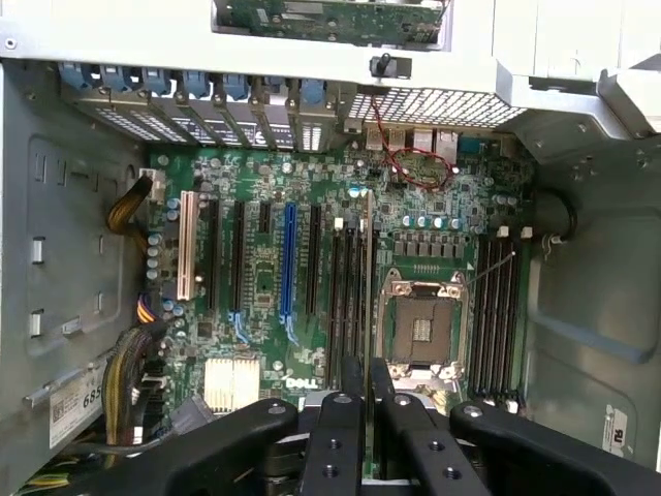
[request] Would the CPU socket at (423, 326) be more than 200 millimetres from the camera in this shot? Write 1 for yes and 0 for no.
[reply] 1
[request] Identify whichever of the spot at pixel (426, 269) and the spot at pixel (317, 414) lies farther from the camera.
[reply] It's the spot at pixel (426, 269).
[request] Say which is more distant from the camera: the spot at pixel (482, 303) or the spot at pixel (233, 102).
[reply] The spot at pixel (482, 303), I'd say.
[request] Is the spot at pixel (58, 267) nearer the camera than the spot at pixel (534, 16), or is it the reverse?
[reply] The spot at pixel (58, 267) is nearer.
[request] Is the spot at pixel (165, 221) less than 210 millimetres from the camera? Write 1 for yes and 0 for no.
[reply] 0
[request] Next, the distance between the CPU socket at (423, 326) and the spot at pixel (165, 221).
[reply] It comes to 232 millimetres.
